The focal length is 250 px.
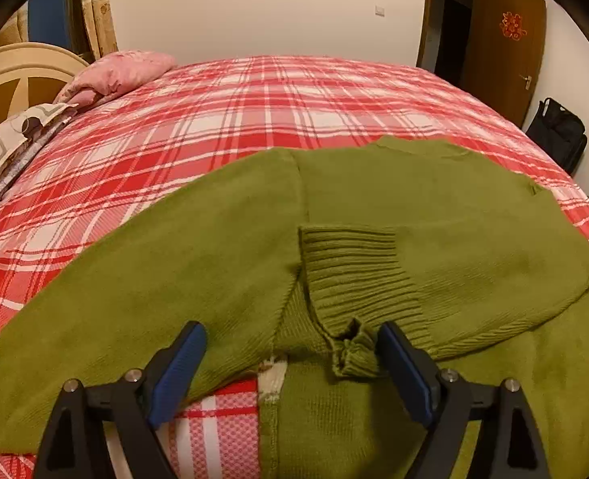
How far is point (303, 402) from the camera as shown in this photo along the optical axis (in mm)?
85

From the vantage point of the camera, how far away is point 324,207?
6.73 inches

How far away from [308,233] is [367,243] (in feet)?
0.113

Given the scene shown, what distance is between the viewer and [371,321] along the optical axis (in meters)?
0.107

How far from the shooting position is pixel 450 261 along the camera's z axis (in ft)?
0.450

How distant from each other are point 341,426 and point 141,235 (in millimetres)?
163

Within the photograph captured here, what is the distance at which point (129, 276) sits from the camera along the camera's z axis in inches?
4.88

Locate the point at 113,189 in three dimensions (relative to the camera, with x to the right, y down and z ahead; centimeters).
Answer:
(-18.8, -5.7, 20.2)

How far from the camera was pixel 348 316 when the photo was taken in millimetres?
107

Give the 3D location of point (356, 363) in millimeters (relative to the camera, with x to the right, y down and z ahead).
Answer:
(27, 52, 91)

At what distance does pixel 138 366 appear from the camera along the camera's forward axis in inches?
3.53

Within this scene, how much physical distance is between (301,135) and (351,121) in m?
0.098

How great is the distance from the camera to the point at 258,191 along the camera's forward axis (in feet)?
0.583

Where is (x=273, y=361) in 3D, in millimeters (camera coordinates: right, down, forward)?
(-9, 52, 96)

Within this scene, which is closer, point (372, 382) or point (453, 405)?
point (453, 405)

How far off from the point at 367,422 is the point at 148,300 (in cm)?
12.5

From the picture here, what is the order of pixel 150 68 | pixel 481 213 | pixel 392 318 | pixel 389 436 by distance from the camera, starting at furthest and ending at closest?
pixel 150 68, pixel 481 213, pixel 392 318, pixel 389 436

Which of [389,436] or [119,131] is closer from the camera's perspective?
[389,436]

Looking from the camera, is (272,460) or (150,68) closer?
(272,460)

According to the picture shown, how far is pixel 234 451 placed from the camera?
7.4 cm

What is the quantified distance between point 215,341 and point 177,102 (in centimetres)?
45.4

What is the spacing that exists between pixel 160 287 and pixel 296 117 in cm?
27.5

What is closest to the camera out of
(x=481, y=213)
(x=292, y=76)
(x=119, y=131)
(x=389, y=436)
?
(x=389, y=436)
